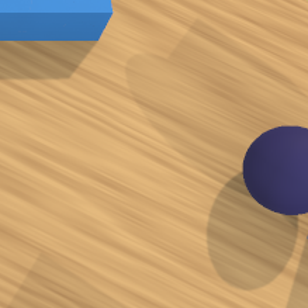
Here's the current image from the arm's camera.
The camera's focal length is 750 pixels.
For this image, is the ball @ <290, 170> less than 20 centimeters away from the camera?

No

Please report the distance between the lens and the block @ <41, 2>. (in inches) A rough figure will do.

13 inches

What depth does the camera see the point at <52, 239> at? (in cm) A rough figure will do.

33 centimeters

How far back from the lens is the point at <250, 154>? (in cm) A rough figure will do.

35 centimeters

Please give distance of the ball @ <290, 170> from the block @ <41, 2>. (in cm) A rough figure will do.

13 centimeters

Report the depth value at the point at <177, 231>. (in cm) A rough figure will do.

35 centimeters

